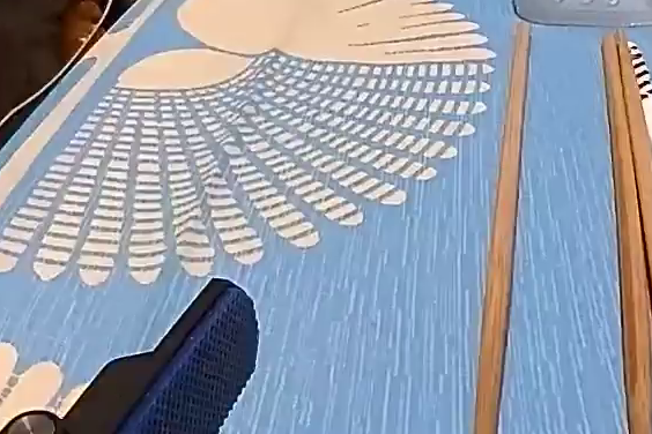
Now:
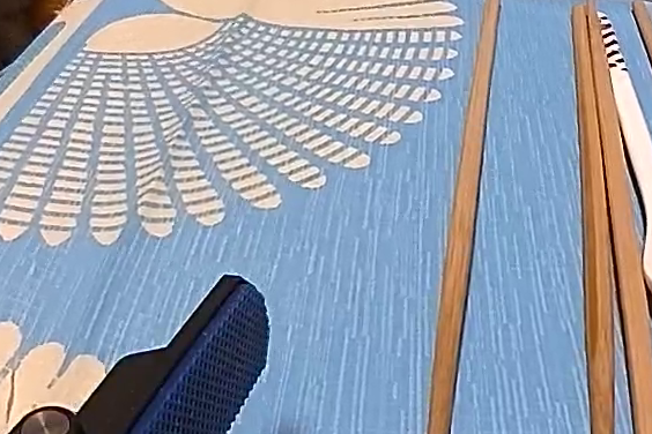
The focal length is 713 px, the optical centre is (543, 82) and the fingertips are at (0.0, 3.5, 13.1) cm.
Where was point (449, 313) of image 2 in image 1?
[490, 349]
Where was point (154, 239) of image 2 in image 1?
[193, 279]
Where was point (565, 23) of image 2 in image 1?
[596, 53]
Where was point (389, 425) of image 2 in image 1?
out of view
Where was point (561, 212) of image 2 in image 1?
[597, 247]
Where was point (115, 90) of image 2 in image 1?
[149, 127]
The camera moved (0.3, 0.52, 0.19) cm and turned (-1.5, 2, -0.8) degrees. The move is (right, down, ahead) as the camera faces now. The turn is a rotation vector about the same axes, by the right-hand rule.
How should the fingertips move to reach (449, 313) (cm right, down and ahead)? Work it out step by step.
In image 1: (490, 349)
Lens distortion: too large to triangulate
Depth ≈ 16.7 cm
Right of the camera ≈ -2.3 cm
Down from the camera ≈ 5.7 cm
Offset = (right, down, depth) - fingertips = (-2.3, 5.7, 16.7) - (0.0, 3.5, 13.1) = (-2.3, 2.2, 3.6) cm
Between the fingers? no
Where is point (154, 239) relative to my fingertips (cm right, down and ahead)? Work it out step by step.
In image 1: (193, 279)
Lens distortion: too large to triangulate
Depth ≈ 17.2 cm
Right of the camera ≈ -10.7 cm
Down from the camera ≈ 4.3 cm
Offset = (right, down, depth) - fingertips = (-10.7, 4.3, 17.2) - (0.0, 3.5, 13.1) = (-10.7, 0.8, 4.1) cm
Between the fingers? no
